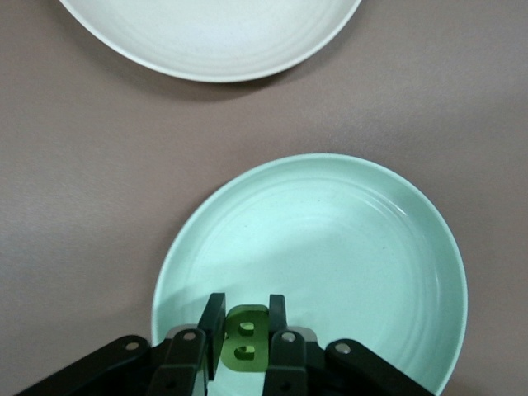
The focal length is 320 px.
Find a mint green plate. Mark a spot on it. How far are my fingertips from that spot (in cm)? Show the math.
Where the fingertips would meet: at (246, 322), depth ≈ 16.4 cm
Mint green plate: at (331, 231), depth ≈ 21.5 cm
Forward = object depth - fingertip depth = 21.5 - 16.4 = 5.1 cm
Right of the fingertips ≈ 5.4 cm
Down from the fingertips ≈ -4.2 cm
Straight-line distance = √(forward² + right² + down²) = √(5.1² + 5.4² + (-4.2)²) = 8.5 cm
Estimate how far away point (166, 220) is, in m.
0.204
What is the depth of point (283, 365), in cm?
10.1
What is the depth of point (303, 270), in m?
0.214
